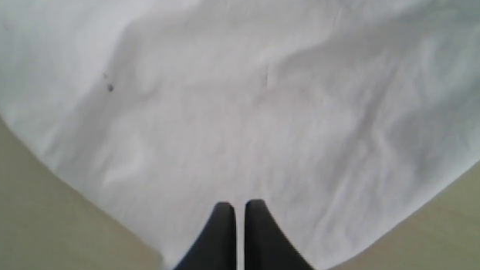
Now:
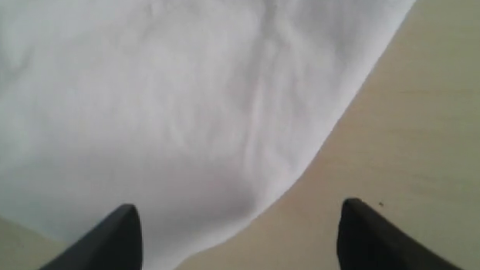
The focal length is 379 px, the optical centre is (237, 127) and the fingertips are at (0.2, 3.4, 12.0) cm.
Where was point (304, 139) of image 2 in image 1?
[369, 229]
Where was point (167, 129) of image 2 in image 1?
[258, 183]
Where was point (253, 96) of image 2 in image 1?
[338, 182]
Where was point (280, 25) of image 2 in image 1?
[375, 134]
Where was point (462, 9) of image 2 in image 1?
out of view
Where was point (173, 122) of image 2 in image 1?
[264, 179]
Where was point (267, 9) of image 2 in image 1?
[366, 116]
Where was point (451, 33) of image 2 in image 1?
out of view
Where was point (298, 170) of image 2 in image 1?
[355, 250]
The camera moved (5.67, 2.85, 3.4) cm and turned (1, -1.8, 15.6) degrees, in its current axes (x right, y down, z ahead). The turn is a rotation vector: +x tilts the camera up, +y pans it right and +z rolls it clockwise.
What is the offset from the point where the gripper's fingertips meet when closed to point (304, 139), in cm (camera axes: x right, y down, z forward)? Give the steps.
Same point in image 1: (369, 229)
Lens distortion: small
Corrected for the turn = (369, 229) rotated by (-1, 1.8, -15.6) degrees = (407, 196)
Parallax in x = 407 - 304 = 103 px
Pixels from centre = 407 - 237 = 170 px
Depth = (focal length × move right - pixels from centre × move ahead) / parallax = (379 × 5.67 - 170 × 3.4) / 103 = (2148.93 - 578) / 103 = 1570.93 / 103 = 15.3 cm
Right of the camera = (x - centre x) × depth / focal length = (304 - 237) × 15.3 / 379 = 2.7 cm
Down from the camera = (y - centre y) × depth / focal length = (139 - 127) × 15.3 / 379 = 0.5 cm
Offset = (right, down, depth) - fingertips = (2.7, 0.5, 15.3) - (0.2, 3.4, 12.0) = (2.5, -2.9, 3.3) cm
Is that point where the fingertips would close? no
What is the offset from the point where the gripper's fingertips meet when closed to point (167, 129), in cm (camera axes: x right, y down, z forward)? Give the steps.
Same point in image 1: (258, 183)
Lens distortion: small
Corrected for the turn = (258, 183) rotated by (-1, 1.8, -15.6) degrees = (285, 180)
Parallax in x = 285 - 167 = 118 px
Pixels from centre = 285 - 237 = 48 px
Depth = (focal length × move right - pixels from centre × move ahead) / parallax = (379 × 5.67 - 48 × 3.4) / 118 = (2148.93 - 163.2) / 118 = 1985.73 / 118 = 16.8 cm
Right of the camera = (x - centre x) × depth / focal length = (167 - 237) × 16.8 / 379 = -3.1 cm
Down from the camera = (y - centre y) × depth / focal length = (129 - 127) × 16.8 / 379 = 0.1 cm
Offset = (right, down, depth) - fingertips = (-3.1, 0.1, 16.8) - (0.2, 3.4, 12.0) = (-3.3, -3.3, 4.8) cm
Is that point where the fingertips would close? no
